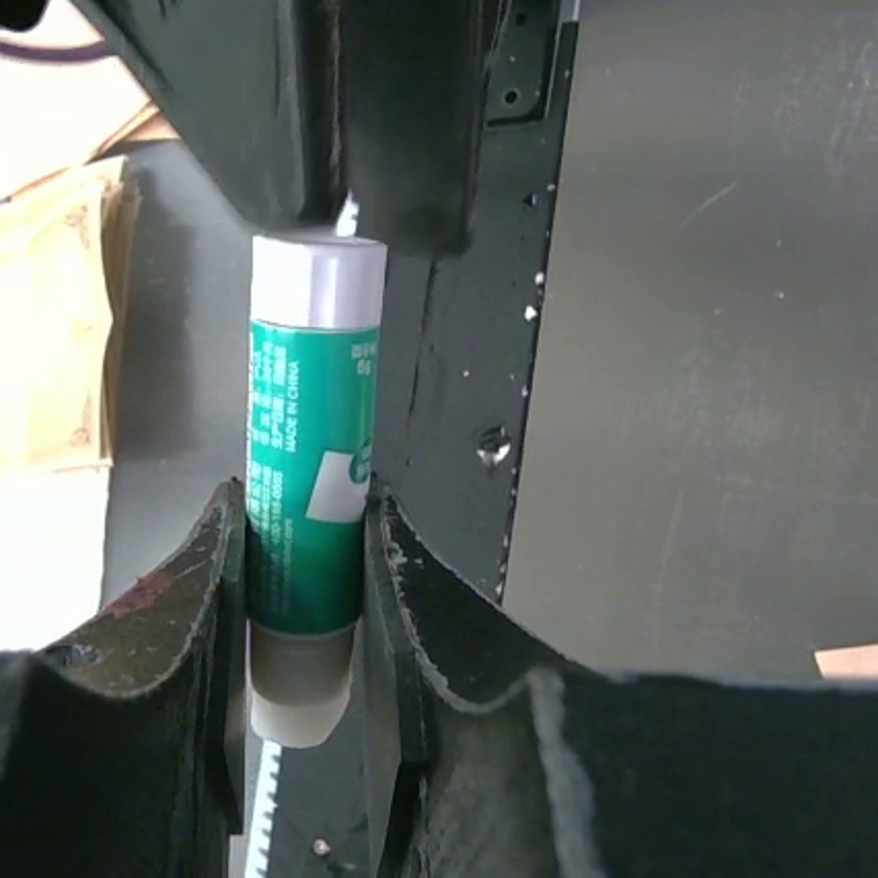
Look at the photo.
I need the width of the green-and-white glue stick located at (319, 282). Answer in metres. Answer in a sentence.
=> Measured across, the green-and-white glue stick located at (319, 282) comes to 0.018 m.
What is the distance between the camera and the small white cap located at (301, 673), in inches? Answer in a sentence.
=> The small white cap located at (301, 673) appears at a camera distance of 4.9 in.
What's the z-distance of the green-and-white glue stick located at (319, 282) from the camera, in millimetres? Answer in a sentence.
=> From the lens, the green-and-white glue stick located at (319, 282) is about 110 mm away.
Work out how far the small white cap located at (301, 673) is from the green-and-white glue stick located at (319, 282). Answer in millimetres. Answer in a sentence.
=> The distance separating the small white cap located at (301, 673) and the green-and-white glue stick located at (319, 282) is roughly 60 mm.
